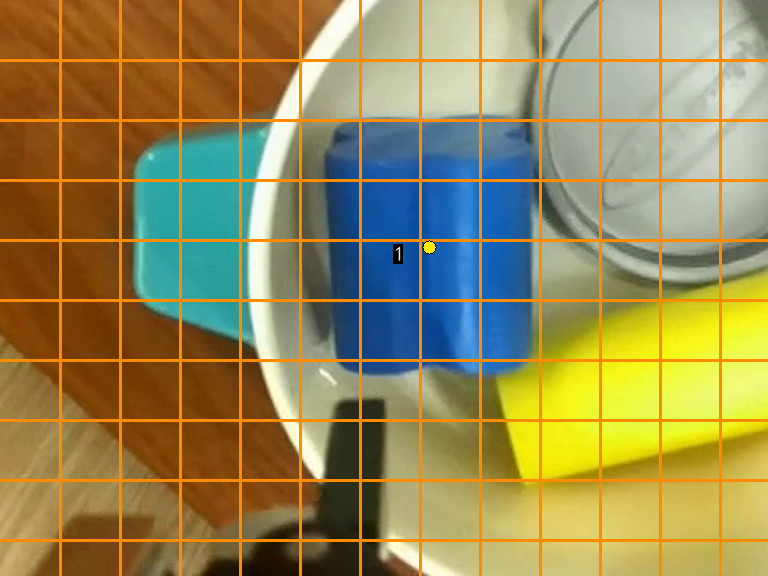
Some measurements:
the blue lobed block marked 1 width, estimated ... 3.6 cm
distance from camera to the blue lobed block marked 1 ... 20.2 cm
